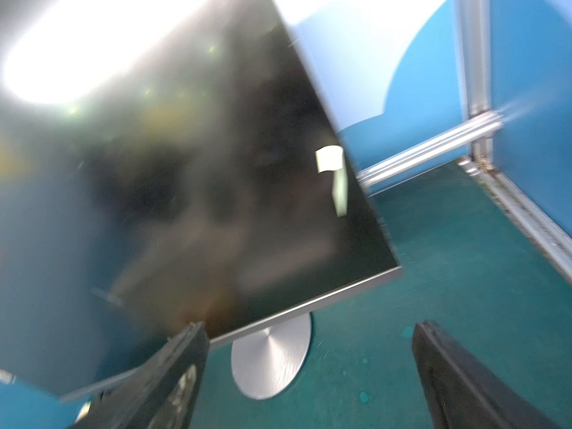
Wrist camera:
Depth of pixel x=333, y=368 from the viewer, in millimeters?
437 mm
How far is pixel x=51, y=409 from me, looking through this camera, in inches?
28.9 in
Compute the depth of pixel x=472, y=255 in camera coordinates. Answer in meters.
0.409 m
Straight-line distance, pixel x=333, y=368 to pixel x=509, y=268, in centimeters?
33.6 cm
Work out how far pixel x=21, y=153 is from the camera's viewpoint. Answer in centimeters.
23.8 cm
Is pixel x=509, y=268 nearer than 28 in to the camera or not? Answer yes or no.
yes
